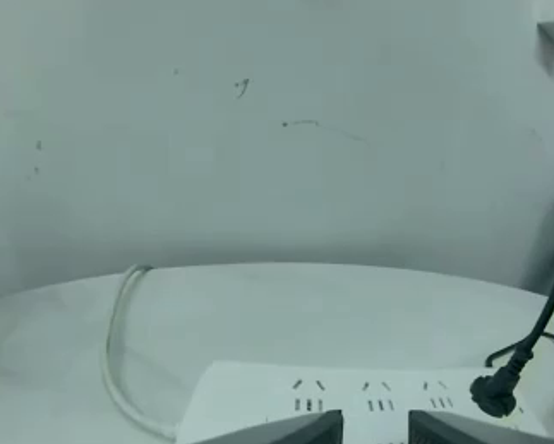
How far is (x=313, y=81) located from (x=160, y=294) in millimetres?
305

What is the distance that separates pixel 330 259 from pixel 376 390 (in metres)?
0.284

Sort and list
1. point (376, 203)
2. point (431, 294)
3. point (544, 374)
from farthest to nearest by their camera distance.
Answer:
point (376, 203), point (431, 294), point (544, 374)

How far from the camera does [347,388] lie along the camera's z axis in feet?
0.415

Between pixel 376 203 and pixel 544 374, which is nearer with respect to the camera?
pixel 544 374

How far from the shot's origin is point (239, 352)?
0.204m

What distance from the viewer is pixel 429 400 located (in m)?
0.109

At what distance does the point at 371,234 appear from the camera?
0.402m

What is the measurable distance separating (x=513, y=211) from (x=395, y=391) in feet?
1.971

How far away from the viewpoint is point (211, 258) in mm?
371

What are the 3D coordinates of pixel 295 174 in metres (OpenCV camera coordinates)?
(0.024, -0.064, 0.360)

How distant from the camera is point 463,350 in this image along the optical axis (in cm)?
19.1

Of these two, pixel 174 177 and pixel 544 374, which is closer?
pixel 544 374

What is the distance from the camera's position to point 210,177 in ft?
1.133

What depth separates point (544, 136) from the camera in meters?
0.397

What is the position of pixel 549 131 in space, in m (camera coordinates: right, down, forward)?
(0.602, -0.271, 0.396)

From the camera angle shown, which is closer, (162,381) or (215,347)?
(162,381)

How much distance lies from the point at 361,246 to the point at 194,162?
267mm

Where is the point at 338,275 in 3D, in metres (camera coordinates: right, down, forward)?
(0.083, 0.072, 0.348)

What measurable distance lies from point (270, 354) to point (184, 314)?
0.098 m

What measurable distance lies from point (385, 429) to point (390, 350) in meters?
0.107

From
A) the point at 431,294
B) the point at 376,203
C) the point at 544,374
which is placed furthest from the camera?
the point at 376,203

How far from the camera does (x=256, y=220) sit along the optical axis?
36.9cm
